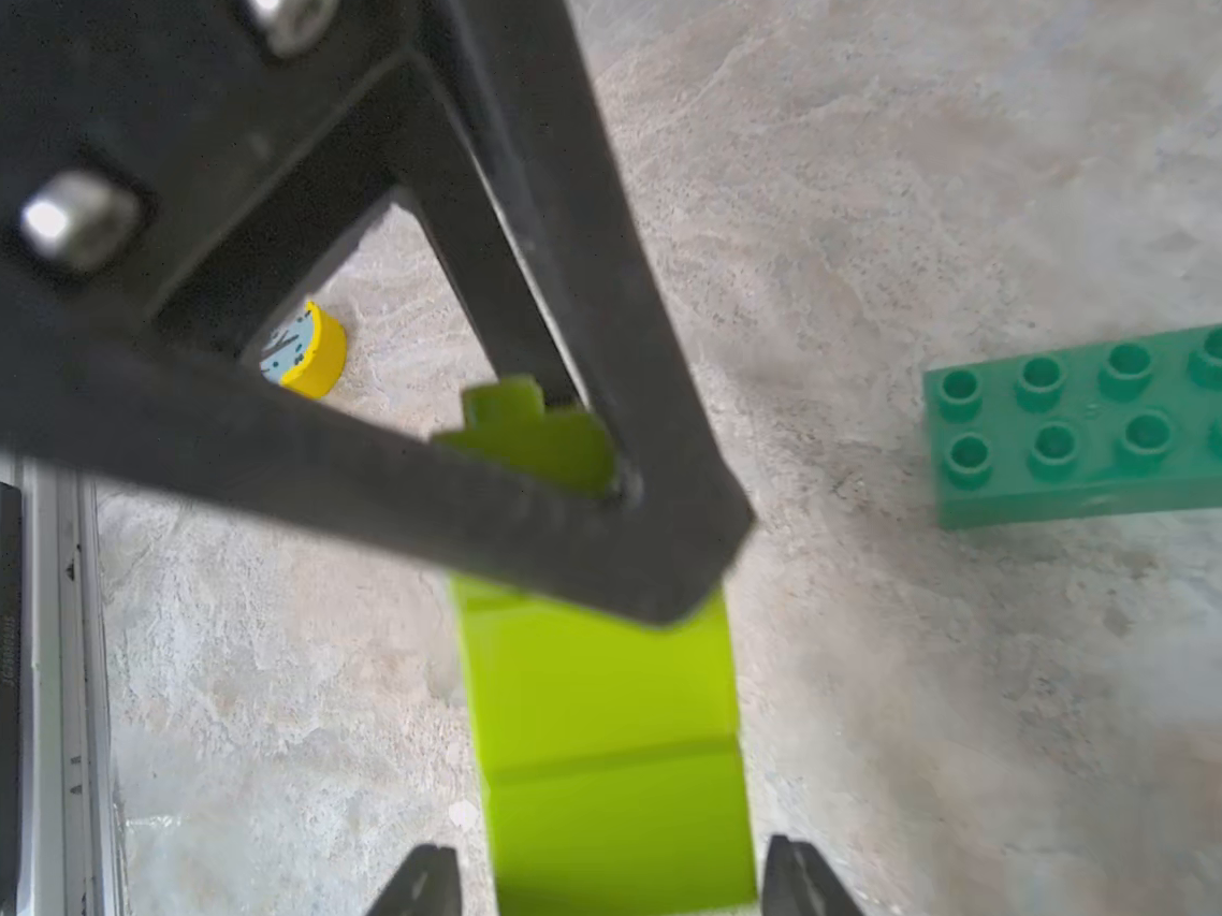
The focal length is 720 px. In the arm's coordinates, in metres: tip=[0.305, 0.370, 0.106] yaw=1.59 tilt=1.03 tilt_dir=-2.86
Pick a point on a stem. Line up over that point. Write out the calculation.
Stem: at (613, 726)
Spot straight below the gripper: (610, 872)
Gap right in the picture ≈ 0.008 m
Gap up in the picture ≈ 0.014 m
Picture right, in the arm's axes = (cos(yaw), sin(yaw)) = (cos(1.59), sin(1.59)) = (-0.019, 1.000)
Picture up, in the arm's axes = (-sin(yaw), cos(yaw)) = (-1.000, -0.019)
Move = gap right · picture right + gap up · picture up = 0.008 · (-0.019, 1.000) + 0.014 · (-1.000, -0.019) = (-0.014, 0.008) m
Target = tip + move = (0.305, 0.370) + (-0.014, 0.008) = (0.291, 0.378) m
Distance to move = √((-0.014)² + 0.008²) = 0.016 m
Lined up before the move (within 0.02 m)? 0.016 < 0.02, so yes
